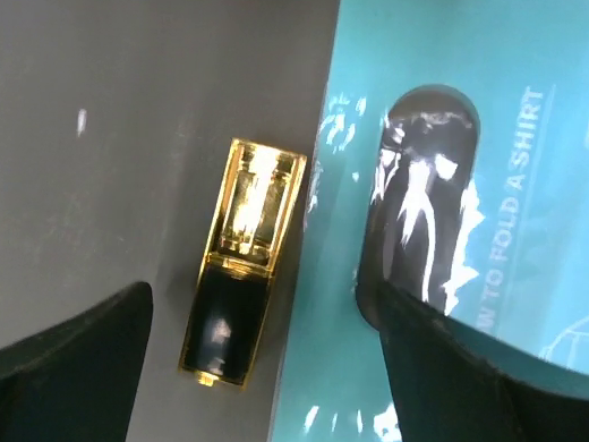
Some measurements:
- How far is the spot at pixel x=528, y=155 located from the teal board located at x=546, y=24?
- approximately 4.1 cm
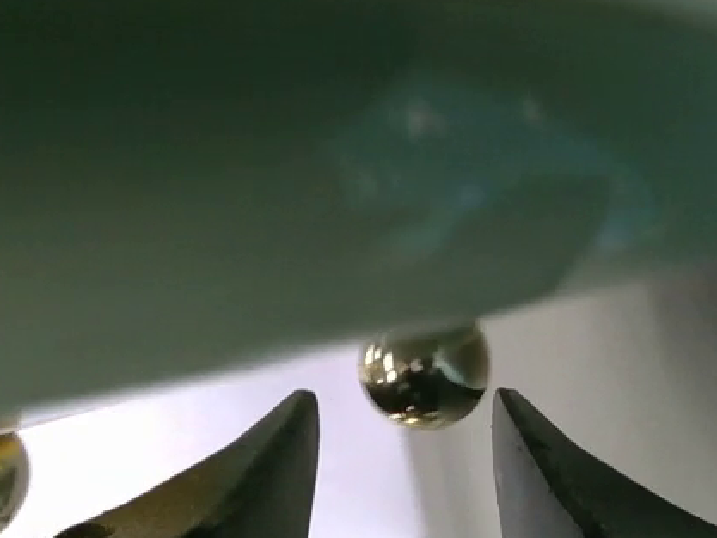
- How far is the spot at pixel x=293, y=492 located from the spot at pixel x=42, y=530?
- approximately 77.6 cm
